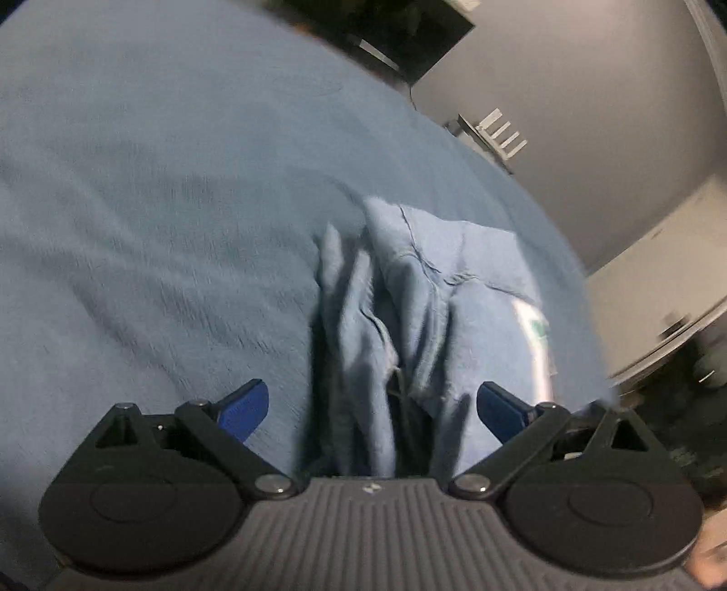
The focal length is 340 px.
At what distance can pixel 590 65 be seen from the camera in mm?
1288

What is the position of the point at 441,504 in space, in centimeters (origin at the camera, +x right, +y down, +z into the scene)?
(1.4, 3.9, 5.3)

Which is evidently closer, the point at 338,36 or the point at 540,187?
the point at 338,36

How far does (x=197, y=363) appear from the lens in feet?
0.589

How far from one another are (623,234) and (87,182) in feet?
10.380

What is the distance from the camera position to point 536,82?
1.446 metres

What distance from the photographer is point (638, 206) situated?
6.465 ft

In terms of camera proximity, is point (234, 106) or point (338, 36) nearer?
point (234, 106)

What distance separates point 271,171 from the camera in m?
0.299

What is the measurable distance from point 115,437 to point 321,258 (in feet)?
0.746

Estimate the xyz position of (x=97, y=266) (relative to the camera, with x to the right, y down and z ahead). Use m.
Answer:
(-0.169, -0.021, 0.160)

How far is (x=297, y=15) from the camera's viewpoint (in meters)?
1.160

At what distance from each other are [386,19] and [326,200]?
152.5 centimetres

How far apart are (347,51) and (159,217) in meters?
1.641

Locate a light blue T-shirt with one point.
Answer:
(423, 282)

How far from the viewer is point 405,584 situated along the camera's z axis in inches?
1.36

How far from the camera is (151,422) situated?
0.079 metres

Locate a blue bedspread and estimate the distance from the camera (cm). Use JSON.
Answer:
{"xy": [159, 205], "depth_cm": 21.0}

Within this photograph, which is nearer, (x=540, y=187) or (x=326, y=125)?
(x=326, y=125)
